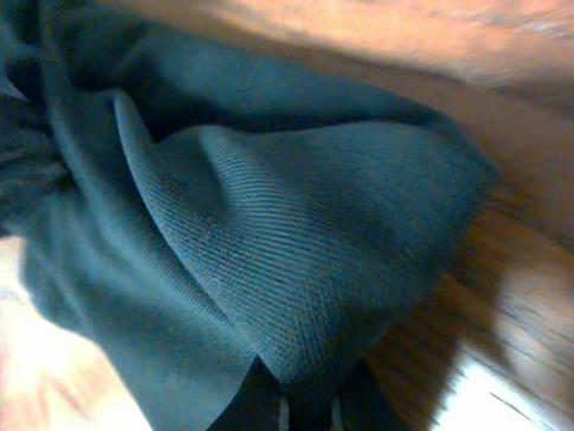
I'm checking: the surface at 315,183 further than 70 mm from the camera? yep
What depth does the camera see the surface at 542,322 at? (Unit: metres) 0.084 m
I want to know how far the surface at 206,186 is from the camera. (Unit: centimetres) 11.4 cm
